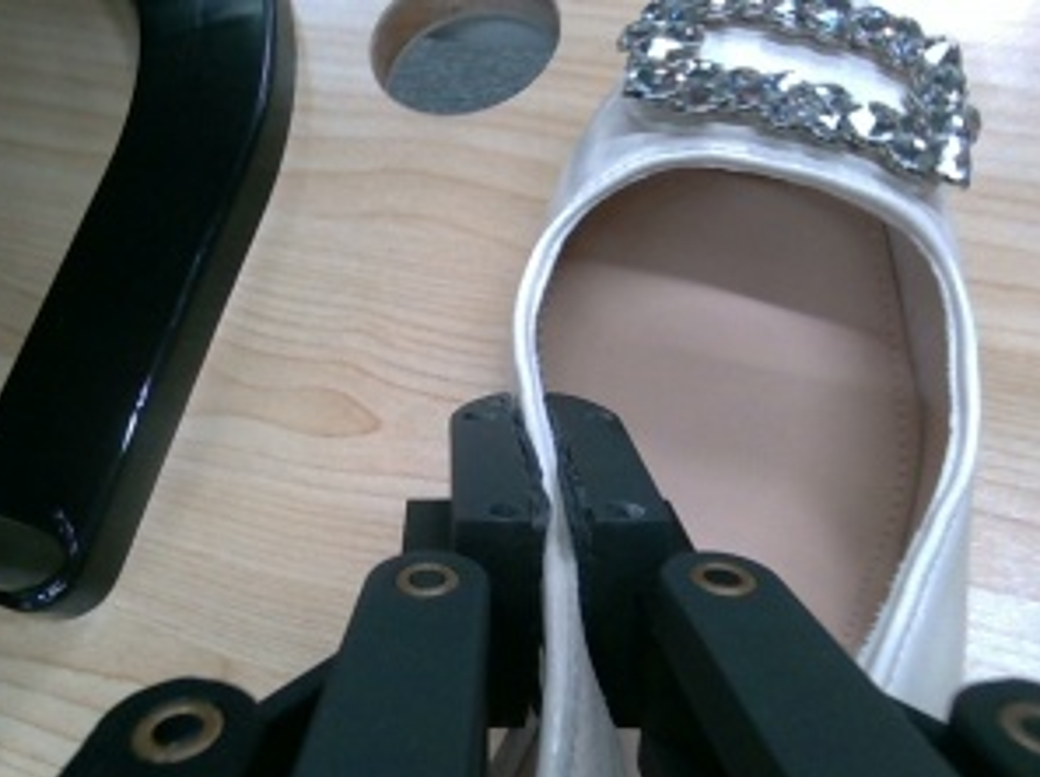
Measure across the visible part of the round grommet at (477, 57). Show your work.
True size ≈ 4.8 cm
Endpoints: (372, 57), (551, 57)
Size in pixels = 551 − 372 = 179 px
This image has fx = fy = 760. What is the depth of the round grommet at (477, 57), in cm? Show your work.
Distance from the camera = focal length × true size ÷ size in pixels = 760 × 4.8 ÷ 179 = 20.4 cm
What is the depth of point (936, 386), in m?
0.13
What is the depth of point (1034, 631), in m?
0.13
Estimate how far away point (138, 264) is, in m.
0.18
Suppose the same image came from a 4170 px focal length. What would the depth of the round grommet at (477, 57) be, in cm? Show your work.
Distance from the camera = focal length × true size ÷ size in pixels = 4170 × 4.8 ÷ 179 = 111.8 cm
